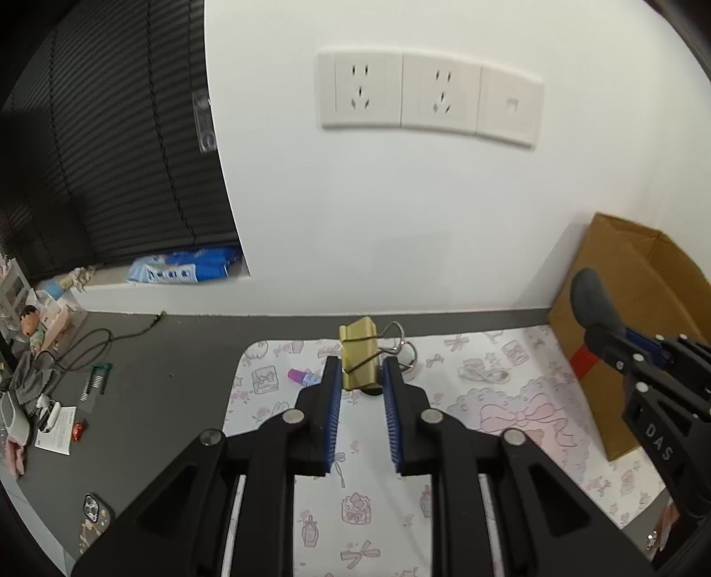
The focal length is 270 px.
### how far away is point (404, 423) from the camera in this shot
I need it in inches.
3.0

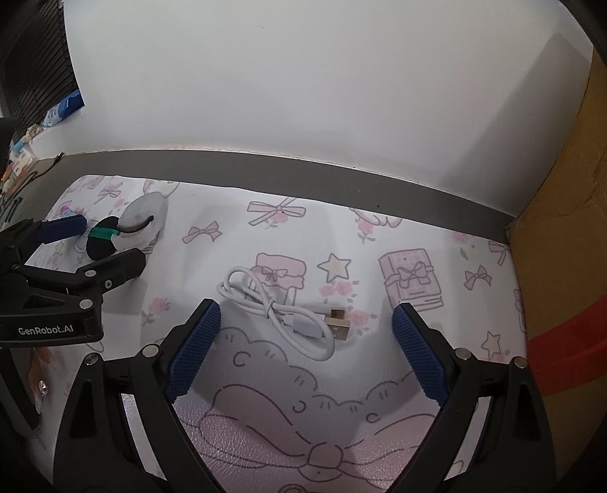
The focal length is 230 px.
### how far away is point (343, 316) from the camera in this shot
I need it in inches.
4.5

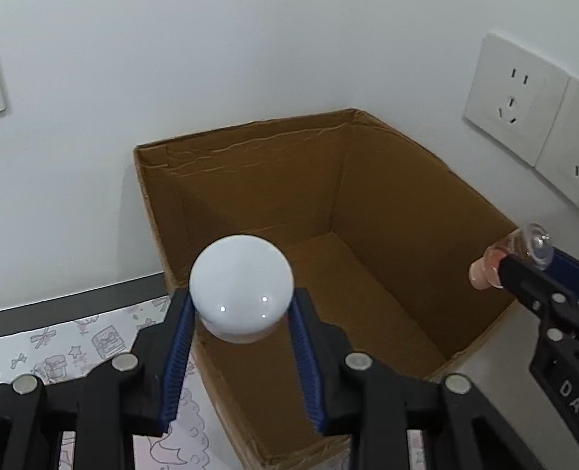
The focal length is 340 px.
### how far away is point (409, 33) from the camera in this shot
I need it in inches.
11.7

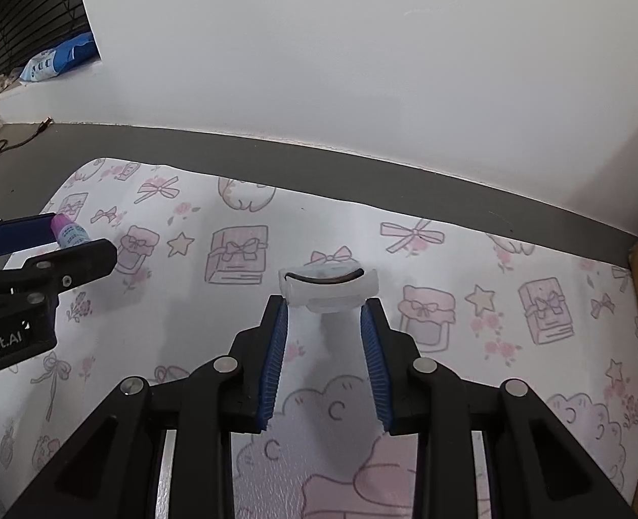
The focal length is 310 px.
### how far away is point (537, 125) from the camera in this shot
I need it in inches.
6.0

